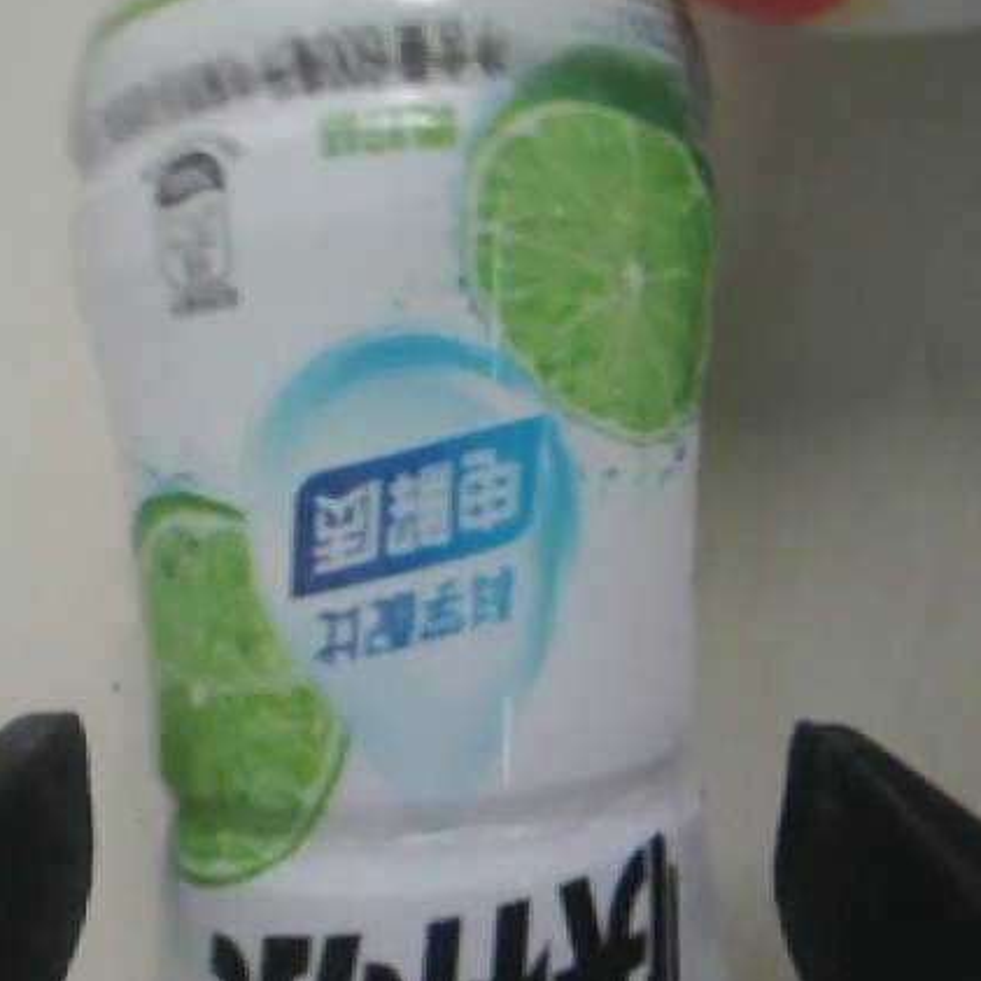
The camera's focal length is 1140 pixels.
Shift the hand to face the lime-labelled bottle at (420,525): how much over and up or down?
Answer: left 0.3 centimetres, up 3.5 centimetres
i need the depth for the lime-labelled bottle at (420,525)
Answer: 9.9 centimetres
